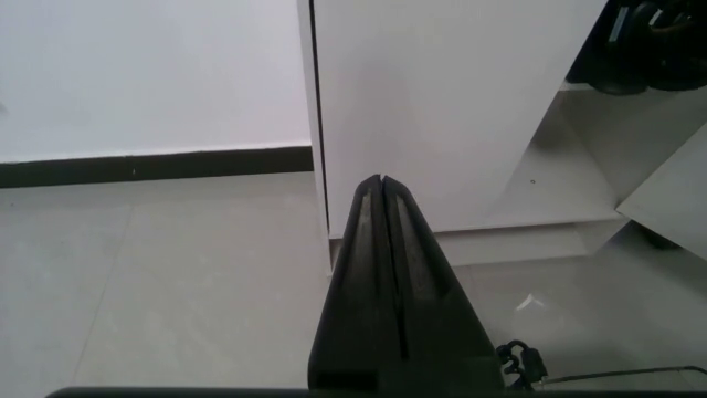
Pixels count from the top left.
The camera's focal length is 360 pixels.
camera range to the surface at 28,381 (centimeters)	58.2
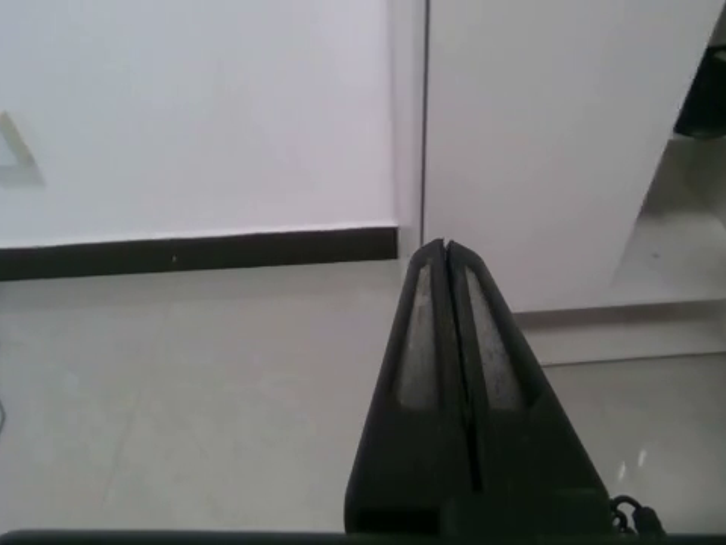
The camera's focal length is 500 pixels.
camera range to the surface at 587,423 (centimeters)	71.5
